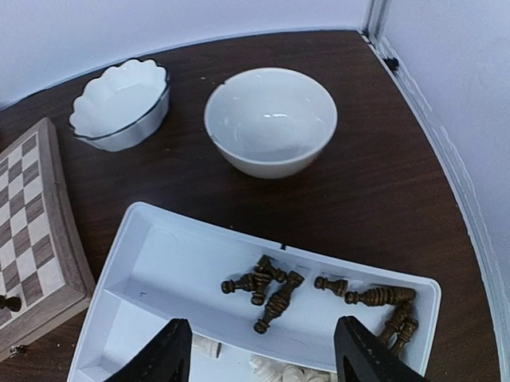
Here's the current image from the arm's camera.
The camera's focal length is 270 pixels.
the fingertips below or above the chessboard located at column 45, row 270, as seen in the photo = below
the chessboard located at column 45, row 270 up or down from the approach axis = down
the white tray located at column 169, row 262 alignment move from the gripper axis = left by 8.4 centimeters, then down by 6.7 centimeters
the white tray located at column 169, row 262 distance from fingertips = 16.3 centimeters
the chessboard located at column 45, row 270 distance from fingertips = 24.9 centimeters
